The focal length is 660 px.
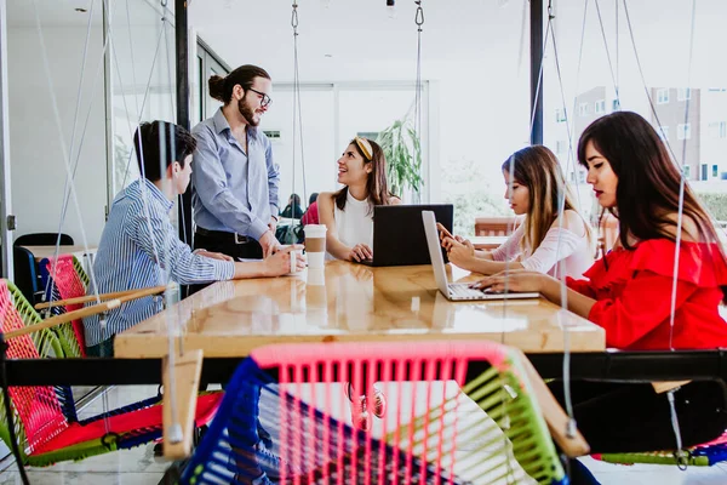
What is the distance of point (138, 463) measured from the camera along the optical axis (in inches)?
92.9

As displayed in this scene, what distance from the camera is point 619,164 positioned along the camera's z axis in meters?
1.46

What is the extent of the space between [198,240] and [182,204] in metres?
0.23

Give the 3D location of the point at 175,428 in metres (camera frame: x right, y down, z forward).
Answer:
(-0.21, 0.20, 0.72)

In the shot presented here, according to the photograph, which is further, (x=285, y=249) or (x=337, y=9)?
(x=337, y=9)

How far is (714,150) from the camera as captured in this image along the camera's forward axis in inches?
269

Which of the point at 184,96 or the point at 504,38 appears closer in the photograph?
the point at 184,96

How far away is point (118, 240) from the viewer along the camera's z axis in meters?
1.98

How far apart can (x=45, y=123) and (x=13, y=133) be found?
0.28 m

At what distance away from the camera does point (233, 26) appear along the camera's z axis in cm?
579

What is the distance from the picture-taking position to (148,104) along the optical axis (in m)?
4.59

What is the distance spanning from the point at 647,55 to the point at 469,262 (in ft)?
19.3

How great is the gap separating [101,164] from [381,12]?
8.52 ft

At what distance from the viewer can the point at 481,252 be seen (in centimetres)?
261

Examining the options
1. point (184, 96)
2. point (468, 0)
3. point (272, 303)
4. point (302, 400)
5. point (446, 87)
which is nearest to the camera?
point (302, 400)

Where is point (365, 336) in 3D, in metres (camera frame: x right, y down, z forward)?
(0.00, 0.16, 1.11)

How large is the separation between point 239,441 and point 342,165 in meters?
2.14

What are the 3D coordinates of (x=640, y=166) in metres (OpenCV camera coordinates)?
(0.60, -0.16, 1.42)

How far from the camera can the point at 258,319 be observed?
126 cm

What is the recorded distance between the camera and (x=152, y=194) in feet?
6.65

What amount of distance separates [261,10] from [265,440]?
3953 millimetres

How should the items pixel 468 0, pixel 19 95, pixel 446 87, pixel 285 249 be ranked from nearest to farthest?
1. pixel 285 249
2. pixel 19 95
3. pixel 468 0
4. pixel 446 87
